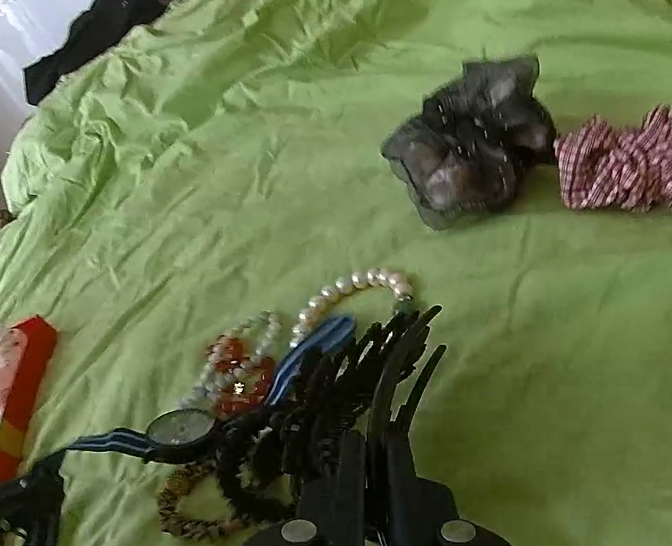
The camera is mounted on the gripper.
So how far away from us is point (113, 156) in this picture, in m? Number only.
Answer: 0.570
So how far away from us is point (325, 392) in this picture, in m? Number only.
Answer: 0.137
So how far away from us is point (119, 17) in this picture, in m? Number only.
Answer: 0.608
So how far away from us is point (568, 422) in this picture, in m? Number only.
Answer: 0.136
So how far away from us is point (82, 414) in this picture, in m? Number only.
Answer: 0.267
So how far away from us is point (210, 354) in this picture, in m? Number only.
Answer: 0.249
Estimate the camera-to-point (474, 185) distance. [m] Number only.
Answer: 0.208
